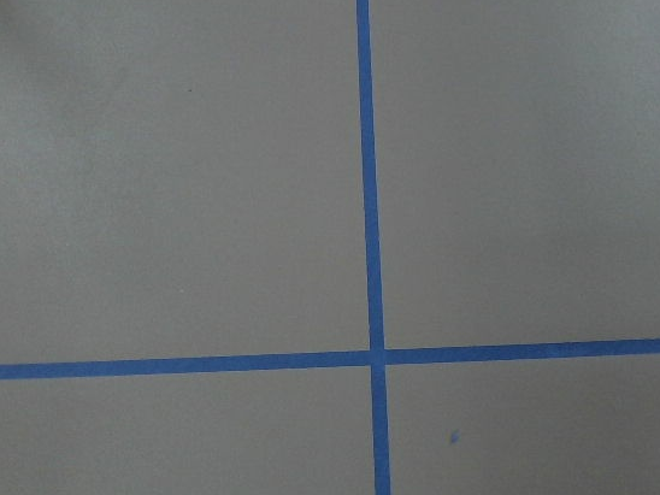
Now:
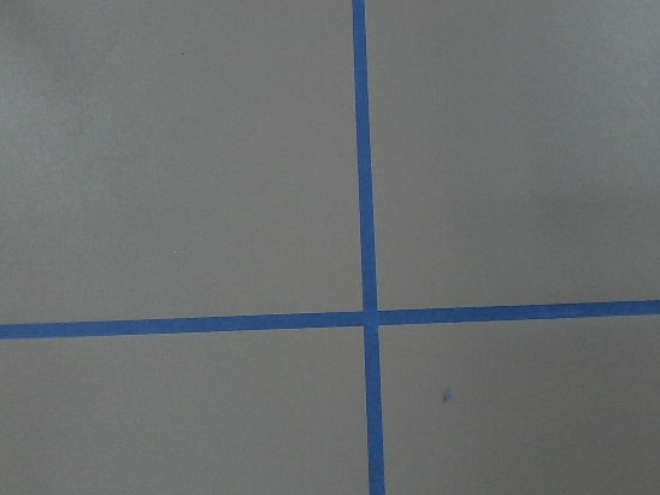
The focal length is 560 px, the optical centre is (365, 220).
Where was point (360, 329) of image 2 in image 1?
[367, 369]
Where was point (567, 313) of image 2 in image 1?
[576, 352]
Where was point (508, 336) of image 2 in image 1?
[517, 376]
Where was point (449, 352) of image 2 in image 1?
[457, 392]
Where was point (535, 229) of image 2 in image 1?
[543, 266]
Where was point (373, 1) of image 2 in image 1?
[379, 36]
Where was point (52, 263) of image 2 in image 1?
[61, 302]
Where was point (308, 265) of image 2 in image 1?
[315, 303]
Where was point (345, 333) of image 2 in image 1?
[351, 372]
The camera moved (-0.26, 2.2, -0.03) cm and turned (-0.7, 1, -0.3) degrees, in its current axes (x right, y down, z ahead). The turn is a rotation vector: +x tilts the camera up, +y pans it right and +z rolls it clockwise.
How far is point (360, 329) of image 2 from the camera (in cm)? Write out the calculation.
Same point in image 1: (367, 369)
Lens distortion: small
Corrected for the turn = (367, 369) rotated by (0.7, -1, 0.3) degrees = (356, 362)
Parallax in y = 362 - 329 = 33 px
Pixels from centre = 362 - 220 = 142 px
Depth = (focal length * move down - pixels from centre * move ahead) / parallax = (560 * 2.2 - 142 * (-0.03)) / 33 = (1232 - (-4.26)) / 33 = 1236.26 / 33 = 37.5 cm
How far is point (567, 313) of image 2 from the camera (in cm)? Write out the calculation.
Same point in image 1: (576, 352)
Lens distortion: small
Corrected for the turn = (576, 352) rotated by (0.7, -1, 0.3) degrees = (564, 345)
Parallax in y = 345 - 313 = 32 px
Pixels from centre = 345 - 220 = 125 px
Depth = (focal length * move down - pixels from centre * move ahead) / parallax = (560 * 2.2 - 125 * (-0.03)) / 32 = (1232 - (-3.75)) / 32 = 1235.75 / 32 = 38.6 cm
